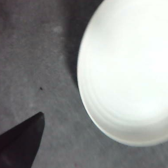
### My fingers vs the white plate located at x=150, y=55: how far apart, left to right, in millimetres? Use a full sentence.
The arm's lateral step to align the jaws with the white plate located at x=150, y=55 is 51 mm right.

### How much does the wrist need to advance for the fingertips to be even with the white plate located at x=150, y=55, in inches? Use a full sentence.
The axial distance from the jaws to the white plate located at x=150, y=55 is 5.5 in.

